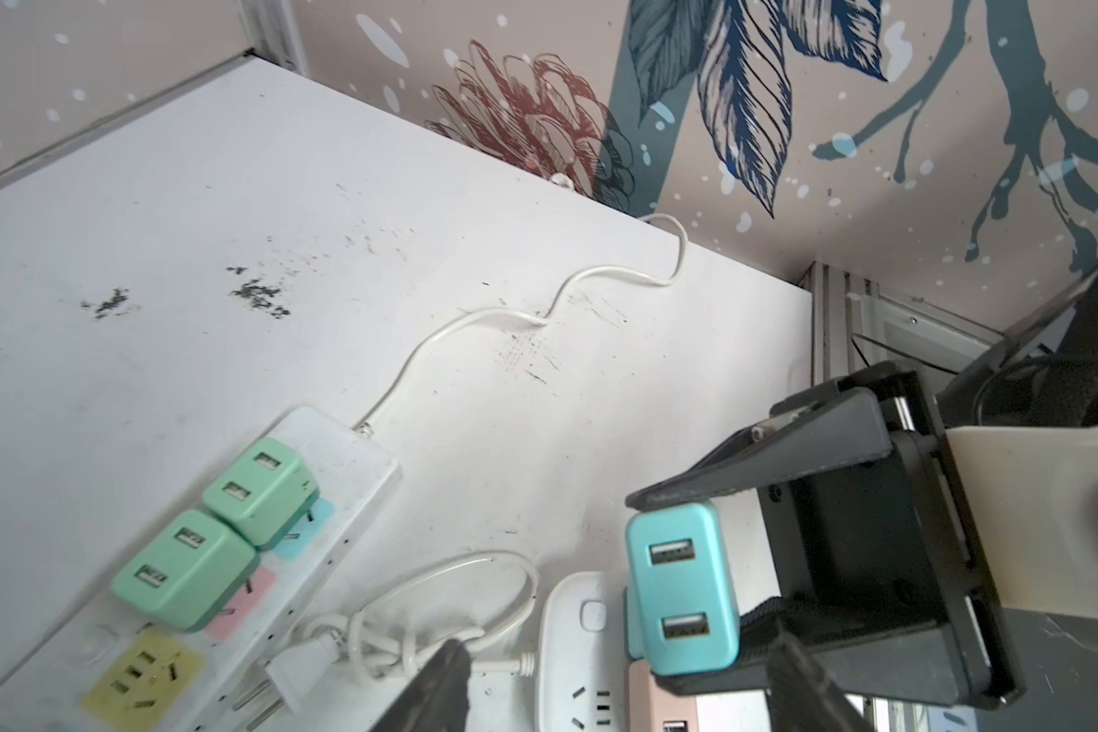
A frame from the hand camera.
Between the long power strip and the teal plug at column 680, row 590, which is at greater depth? -> The long power strip is the more distant one.
How much is the width of the teal plug at column 680, row 590? -> It's about 1.1 inches across.
What's the 3D distance the long power strip at column 364, row 457 to the pink plug at column 659, row 709? -> I'd say 8.8 inches.
Looking at this photo, what's the depth of the pink plug at column 659, row 709? -> Around 8.7 inches.
